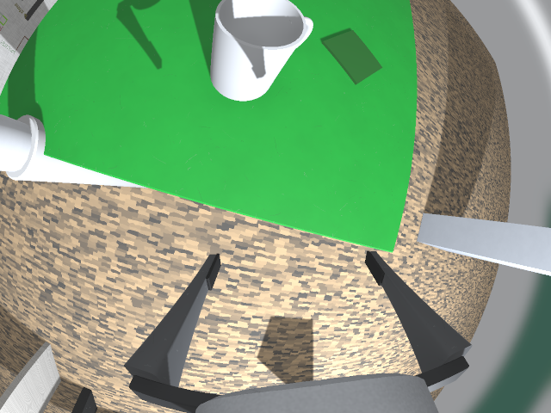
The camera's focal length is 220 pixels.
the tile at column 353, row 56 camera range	282 millimetres
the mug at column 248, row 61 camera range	157 millimetres
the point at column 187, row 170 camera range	231 millimetres
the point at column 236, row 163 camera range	248 millimetres
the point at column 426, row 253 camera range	1398 millimetres
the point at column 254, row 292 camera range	1008 millimetres
